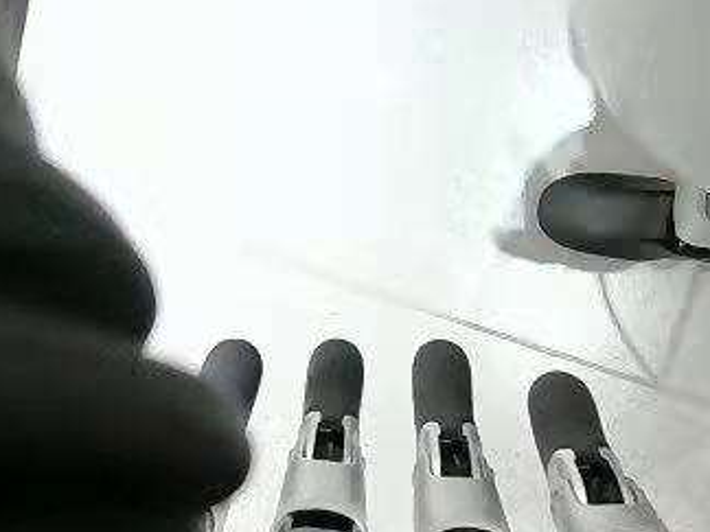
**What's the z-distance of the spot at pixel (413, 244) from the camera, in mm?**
Roughly 588 mm.

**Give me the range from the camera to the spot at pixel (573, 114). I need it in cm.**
53.5 cm, roughly.

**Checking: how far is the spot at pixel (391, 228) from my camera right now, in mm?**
About 591 mm from the camera.

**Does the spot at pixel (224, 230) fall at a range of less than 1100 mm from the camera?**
Yep

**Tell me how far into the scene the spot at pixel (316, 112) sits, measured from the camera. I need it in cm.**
Maybe 59.0 cm.

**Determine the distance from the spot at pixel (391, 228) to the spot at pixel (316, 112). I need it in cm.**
~12.0 cm

